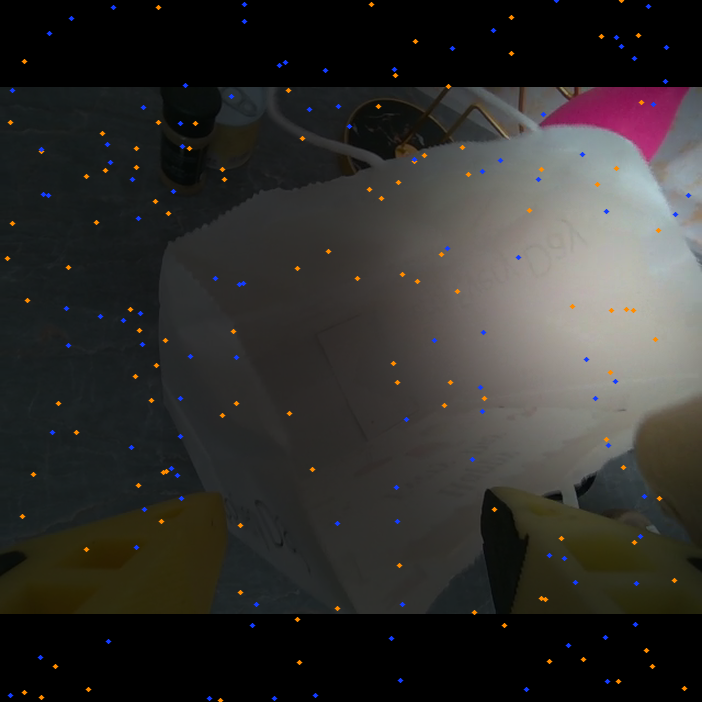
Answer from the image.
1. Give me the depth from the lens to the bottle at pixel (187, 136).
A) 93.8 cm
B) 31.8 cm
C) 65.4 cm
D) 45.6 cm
B
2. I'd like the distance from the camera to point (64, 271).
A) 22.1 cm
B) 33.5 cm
B
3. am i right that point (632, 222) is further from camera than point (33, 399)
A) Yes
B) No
B
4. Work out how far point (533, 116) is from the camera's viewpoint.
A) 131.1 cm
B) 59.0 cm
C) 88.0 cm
B
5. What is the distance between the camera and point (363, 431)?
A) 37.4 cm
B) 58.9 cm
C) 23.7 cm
A
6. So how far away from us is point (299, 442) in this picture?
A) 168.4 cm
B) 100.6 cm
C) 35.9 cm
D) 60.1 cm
C
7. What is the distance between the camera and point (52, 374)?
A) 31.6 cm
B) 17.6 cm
A
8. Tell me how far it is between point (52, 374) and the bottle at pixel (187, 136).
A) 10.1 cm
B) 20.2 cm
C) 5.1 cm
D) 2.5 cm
B
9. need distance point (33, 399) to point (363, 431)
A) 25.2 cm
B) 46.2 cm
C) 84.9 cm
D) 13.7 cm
A
